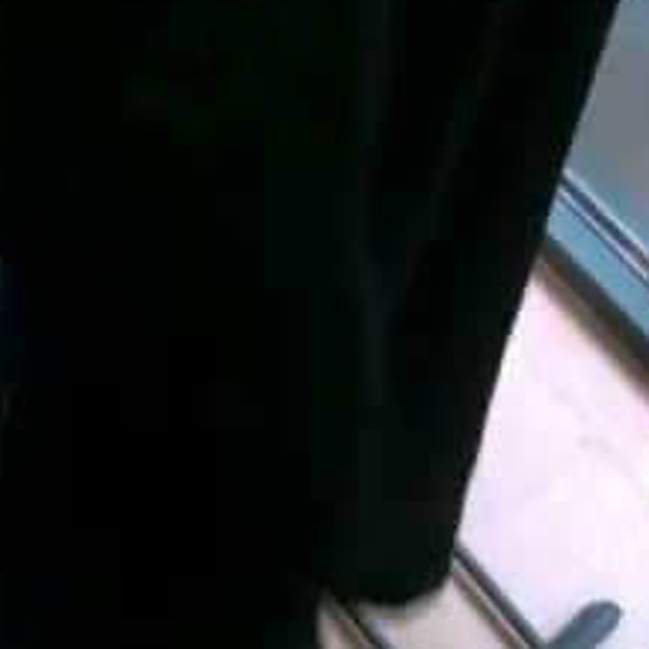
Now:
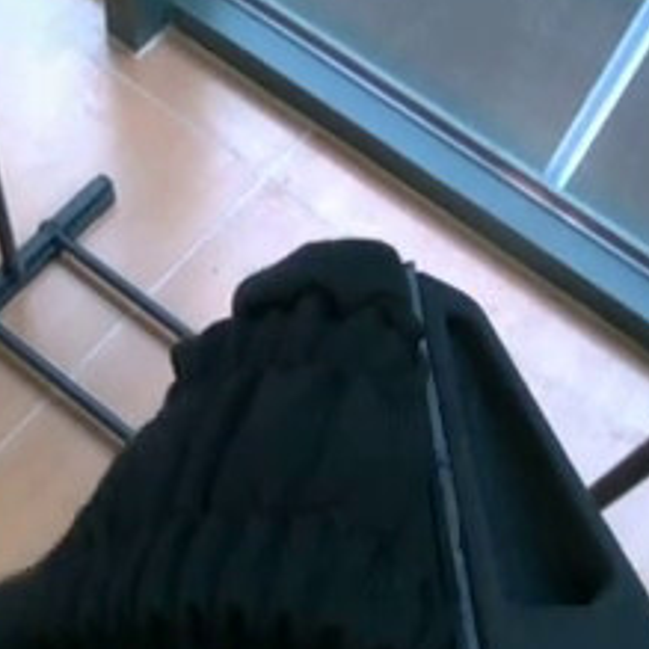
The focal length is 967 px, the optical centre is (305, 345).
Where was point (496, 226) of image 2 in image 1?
[638, 332]
